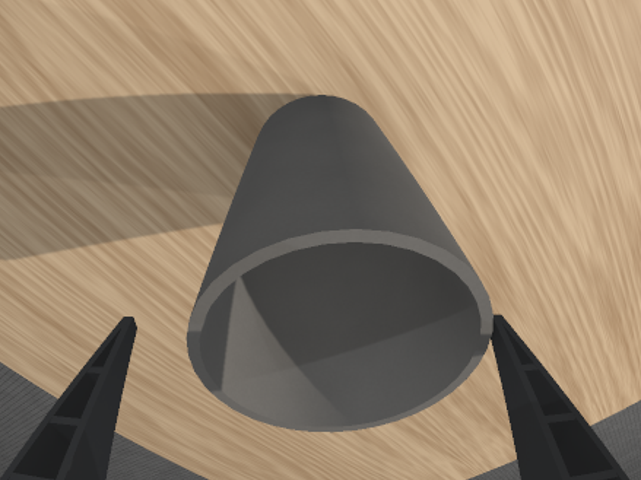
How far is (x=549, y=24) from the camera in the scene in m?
0.16

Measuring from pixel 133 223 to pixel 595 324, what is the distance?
263mm

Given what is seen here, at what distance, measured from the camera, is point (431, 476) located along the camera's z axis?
0.37m

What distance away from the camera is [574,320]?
25.9cm

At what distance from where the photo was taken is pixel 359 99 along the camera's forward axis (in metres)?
0.17

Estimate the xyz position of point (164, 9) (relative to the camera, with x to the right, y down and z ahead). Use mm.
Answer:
(-53, -79, 149)

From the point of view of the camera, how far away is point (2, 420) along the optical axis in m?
1.45

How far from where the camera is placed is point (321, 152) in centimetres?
12.3

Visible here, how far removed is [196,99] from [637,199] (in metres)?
0.21

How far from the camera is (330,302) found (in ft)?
0.54

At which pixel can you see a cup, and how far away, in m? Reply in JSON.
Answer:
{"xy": [335, 301], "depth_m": 0.164}

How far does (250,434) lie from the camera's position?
0.31 meters

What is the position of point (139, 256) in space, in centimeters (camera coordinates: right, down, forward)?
(-8.3, 0.7, 21.3)
